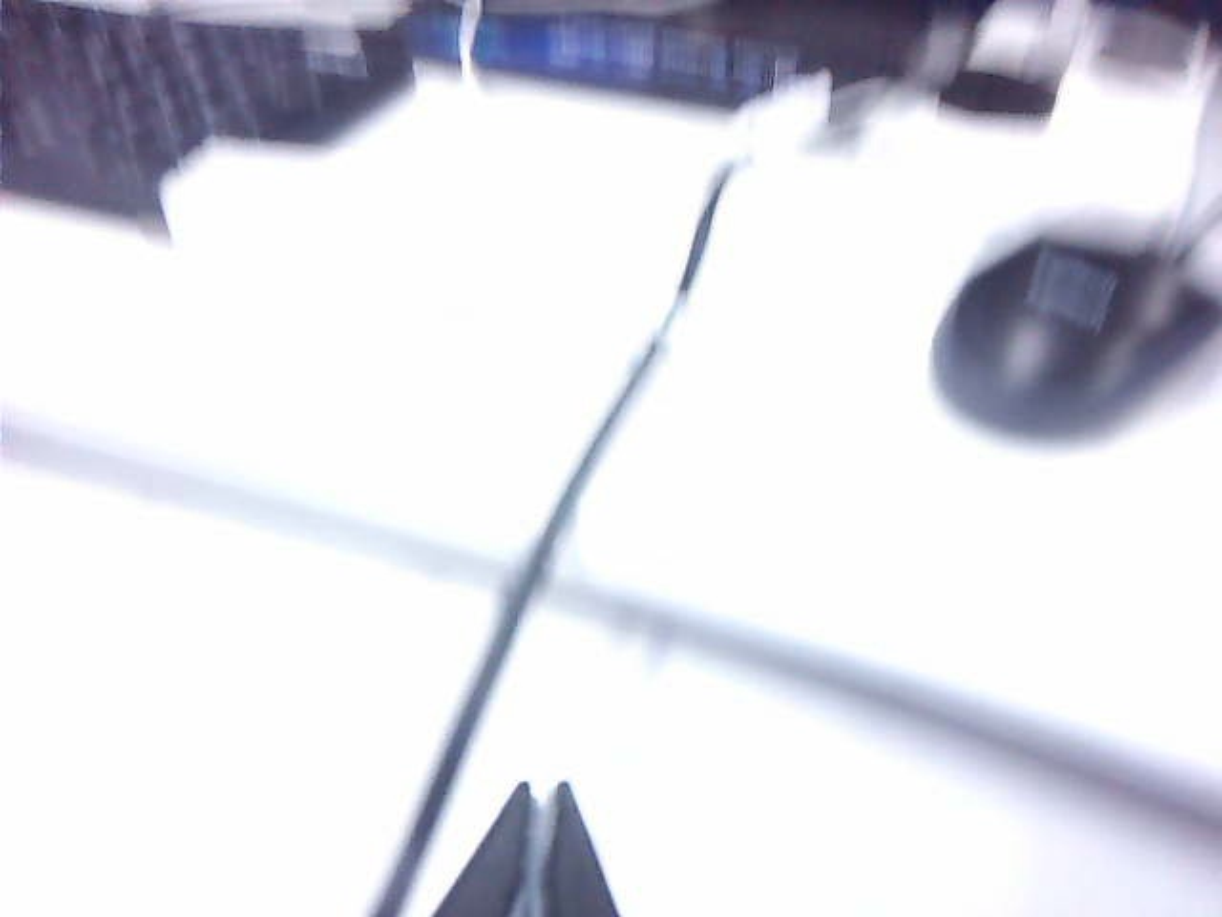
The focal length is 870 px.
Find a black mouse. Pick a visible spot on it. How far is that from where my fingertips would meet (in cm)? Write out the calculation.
Where the fingertips would meet: at (540, 793), depth ≈ 9.6 cm
Black mouse: at (1062, 333), depth ≈ 22.1 cm
Forward = object depth − fingertip depth = 22.1 − 9.6 = 12.5 cm
Right of the fingertips ≈ 12.0 cm
Down from the fingertips ≈ -6.8 cm
Straight-line distance = √(forward² + right² + down²) = √(12.5² + 12.0² + (-6.8)²) = 18.6 cm
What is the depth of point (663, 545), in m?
0.205
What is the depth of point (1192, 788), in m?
0.176
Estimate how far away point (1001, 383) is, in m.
0.223
